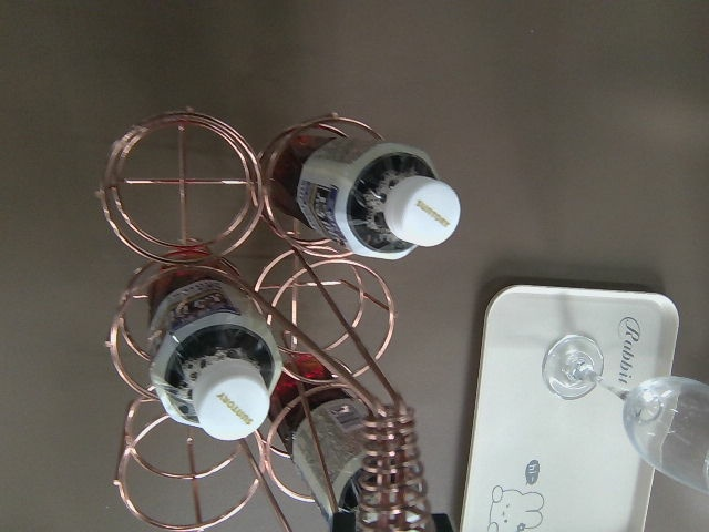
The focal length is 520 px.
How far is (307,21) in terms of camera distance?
0.446 metres

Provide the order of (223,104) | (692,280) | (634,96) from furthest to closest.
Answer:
1. (692,280)
2. (634,96)
3. (223,104)

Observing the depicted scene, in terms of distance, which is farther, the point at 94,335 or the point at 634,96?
the point at 634,96

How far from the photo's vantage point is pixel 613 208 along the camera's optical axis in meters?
0.528

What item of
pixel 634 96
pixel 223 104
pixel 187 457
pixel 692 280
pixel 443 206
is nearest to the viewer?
pixel 443 206

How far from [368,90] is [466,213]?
0.148m

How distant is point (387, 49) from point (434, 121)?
0.077 metres

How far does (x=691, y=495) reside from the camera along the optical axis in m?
0.599

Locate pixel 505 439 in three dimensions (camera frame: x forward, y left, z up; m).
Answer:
(0.540, -0.158, -0.179)

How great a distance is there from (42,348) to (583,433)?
1.770 ft

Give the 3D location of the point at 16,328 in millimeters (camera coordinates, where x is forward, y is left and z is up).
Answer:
(436, 288, -51)

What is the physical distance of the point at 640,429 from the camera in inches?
15.83

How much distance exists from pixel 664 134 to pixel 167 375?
52.5 cm

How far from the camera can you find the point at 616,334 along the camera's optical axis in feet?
1.796

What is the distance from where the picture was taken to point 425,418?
520 millimetres

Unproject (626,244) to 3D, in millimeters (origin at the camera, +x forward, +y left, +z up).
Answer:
(537, -283, 26)

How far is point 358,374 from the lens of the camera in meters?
0.491

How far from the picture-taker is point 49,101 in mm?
417

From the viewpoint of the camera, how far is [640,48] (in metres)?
0.510

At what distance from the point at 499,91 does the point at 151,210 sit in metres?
0.336

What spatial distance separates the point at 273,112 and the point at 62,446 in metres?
0.349

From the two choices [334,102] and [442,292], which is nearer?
[334,102]

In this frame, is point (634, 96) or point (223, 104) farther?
point (634, 96)
